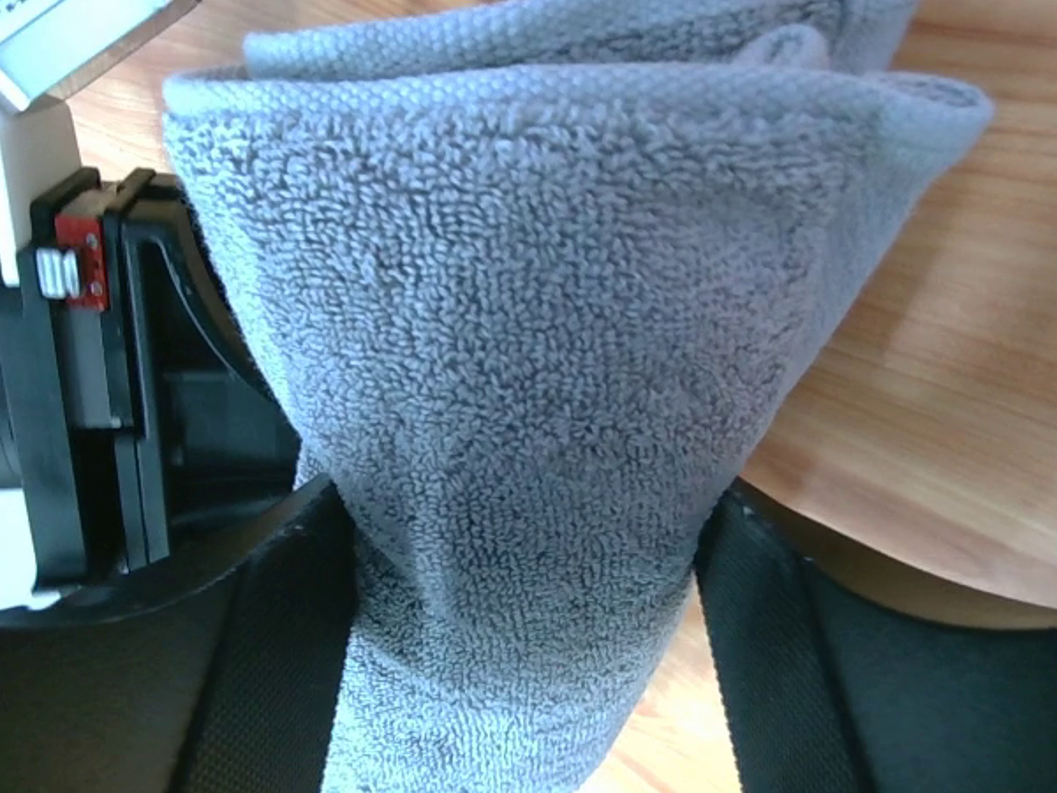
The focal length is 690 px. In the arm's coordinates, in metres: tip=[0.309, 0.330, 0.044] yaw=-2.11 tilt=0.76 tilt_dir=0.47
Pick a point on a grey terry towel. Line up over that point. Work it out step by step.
Grey terry towel: at (539, 245)
Spot straight below the gripper: (529, 477)
Error right in the image ≈ 0.027 m
Error up in the image ≈ 0.064 m
Image right, in the arm's axes = (cos(yaw), sin(yaw)) = (cos(-2.11), sin(-2.11)) = (-0.513, -0.858)
Image up, in the arm's axes = (-sin(yaw), cos(yaw)) = (0.858, -0.513)
Move = error right * image right + error up * image up = 0.027 * (-0.513, -0.858) + 0.064 * (0.858, -0.513) = (0.041, -0.056) m
Goal = tip + move = (0.309, 0.330) + (0.041, -0.056) = (0.350, 0.274) m
Length of the move = sqrt(0.041^2 + (-0.056)^2) = 0.069 m
Lined up to begin with (within 0.02 m)? 0.069 >= 0.02, so no
